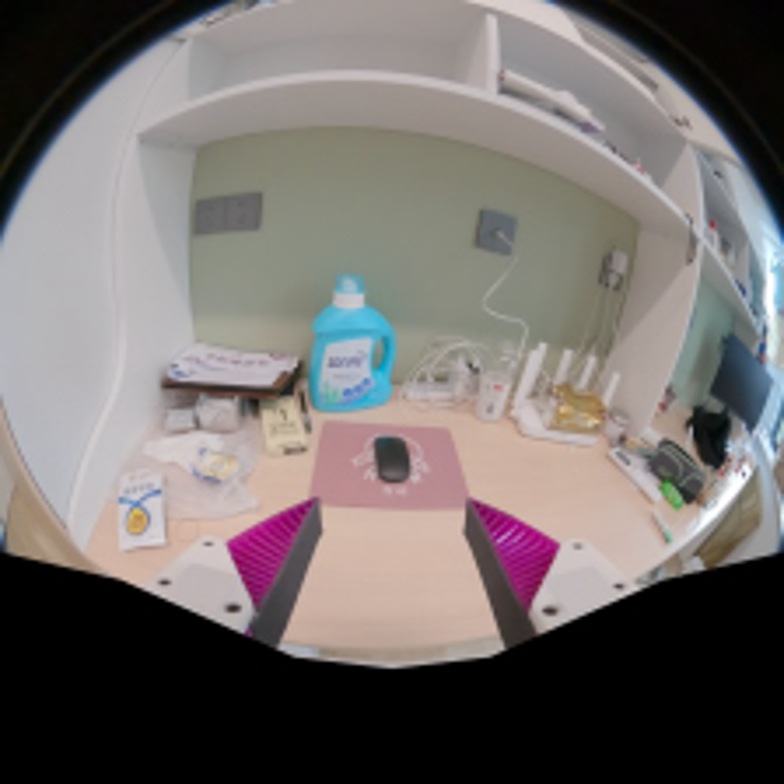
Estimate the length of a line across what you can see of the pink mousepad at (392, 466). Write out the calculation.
Real size ≈ 25.6 cm
Endpoints: (317, 462), (460, 471)
Apparent size = √((460 − 317)² + (471 − 462)²) = 143 px
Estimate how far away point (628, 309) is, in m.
0.663
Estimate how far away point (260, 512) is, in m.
0.404
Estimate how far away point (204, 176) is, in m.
0.455
